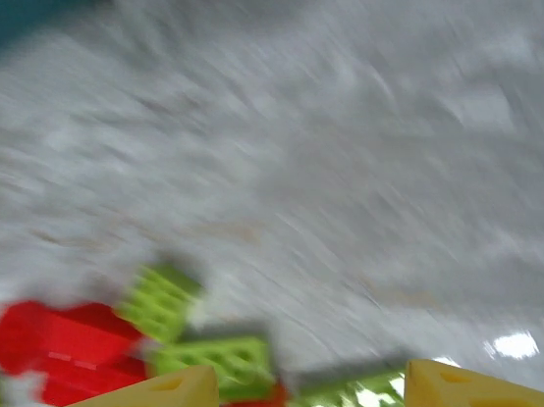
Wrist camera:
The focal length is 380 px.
### So is the lime green rectangular plastic brick at (158, 304) left of the fingers, or right of them?
left

### what's the forward distance to the lime green rectangular plastic brick at (158, 304) from the fingertips along the approach axis
(Unit: centimeters)
9.5

